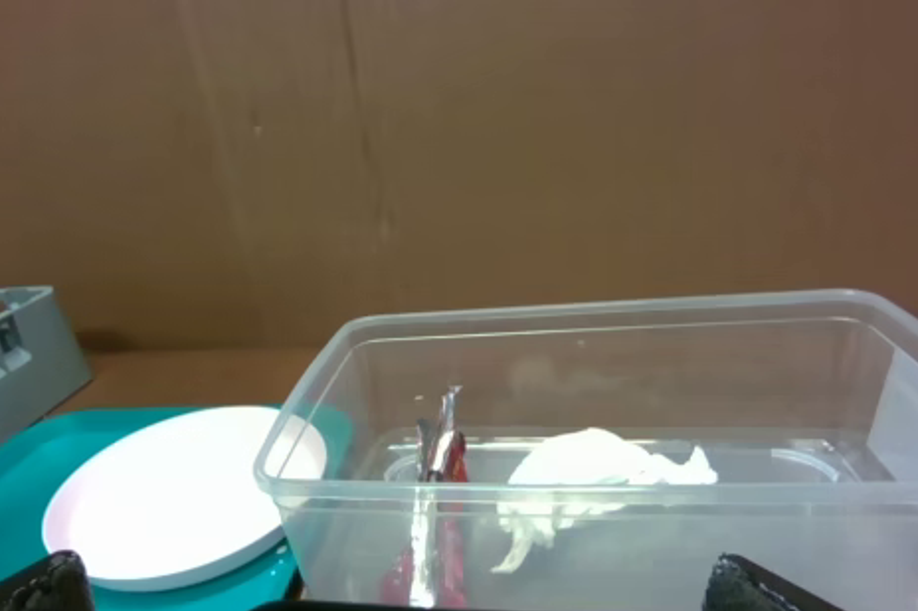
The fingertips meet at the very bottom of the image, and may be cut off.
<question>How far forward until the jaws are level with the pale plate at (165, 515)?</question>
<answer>26.4 cm</answer>
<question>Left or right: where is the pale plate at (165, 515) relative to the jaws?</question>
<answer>left</answer>
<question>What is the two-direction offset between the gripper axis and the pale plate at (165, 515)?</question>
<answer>left 15.2 cm, down 19.9 cm</answer>
